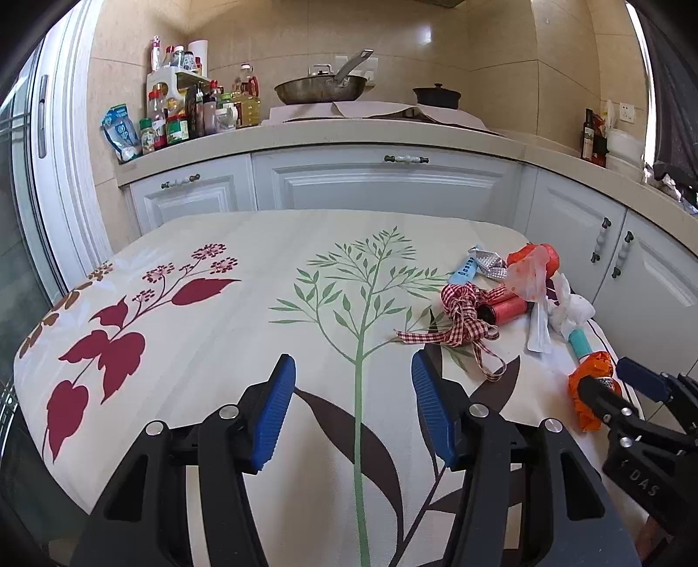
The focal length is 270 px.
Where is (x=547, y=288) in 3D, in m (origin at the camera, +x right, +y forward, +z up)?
(0.238, 0.264, 0.006)

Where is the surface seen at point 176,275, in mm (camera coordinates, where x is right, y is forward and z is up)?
(-232, 296, 23)

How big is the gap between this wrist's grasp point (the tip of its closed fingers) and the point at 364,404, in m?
0.046

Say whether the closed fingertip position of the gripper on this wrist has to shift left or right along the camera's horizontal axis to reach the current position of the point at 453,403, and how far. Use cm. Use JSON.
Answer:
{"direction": "right", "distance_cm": 3.3}

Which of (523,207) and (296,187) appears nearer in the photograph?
(296,187)

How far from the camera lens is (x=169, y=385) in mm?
160

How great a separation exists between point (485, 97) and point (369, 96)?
528mm

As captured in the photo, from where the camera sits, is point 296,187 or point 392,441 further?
point 296,187

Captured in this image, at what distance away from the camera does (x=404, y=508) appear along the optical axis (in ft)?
0.334

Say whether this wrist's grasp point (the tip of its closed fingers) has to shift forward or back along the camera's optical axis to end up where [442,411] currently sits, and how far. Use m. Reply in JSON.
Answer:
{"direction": "back", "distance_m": 0.055}

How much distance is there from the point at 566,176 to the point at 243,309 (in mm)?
779

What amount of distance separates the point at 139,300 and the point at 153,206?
1.611 ft

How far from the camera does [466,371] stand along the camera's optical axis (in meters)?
0.176

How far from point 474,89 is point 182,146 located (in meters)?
1.243

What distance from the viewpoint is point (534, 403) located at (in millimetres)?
146

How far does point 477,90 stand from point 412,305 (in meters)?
1.269

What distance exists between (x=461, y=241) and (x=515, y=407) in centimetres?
27.3

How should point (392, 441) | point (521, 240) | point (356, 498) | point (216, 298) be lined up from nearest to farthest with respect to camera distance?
1. point (356, 498)
2. point (392, 441)
3. point (216, 298)
4. point (521, 240)

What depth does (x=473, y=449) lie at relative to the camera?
61 millimetres

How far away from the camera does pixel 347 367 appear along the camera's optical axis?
0.184 meters

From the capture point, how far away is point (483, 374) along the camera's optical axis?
6.82 inches

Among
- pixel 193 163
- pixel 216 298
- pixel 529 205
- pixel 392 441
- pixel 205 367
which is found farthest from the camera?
pixel 529 205

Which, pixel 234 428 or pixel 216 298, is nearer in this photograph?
pixel 234 428

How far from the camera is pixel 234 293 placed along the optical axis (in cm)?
26.0

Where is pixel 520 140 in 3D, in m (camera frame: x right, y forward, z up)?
(0.627, 0.733, 0.571)

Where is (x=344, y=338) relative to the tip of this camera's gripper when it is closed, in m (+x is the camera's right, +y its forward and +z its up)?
(-0.006, 0.077, -0.001)

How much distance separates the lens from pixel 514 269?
0.738 ft
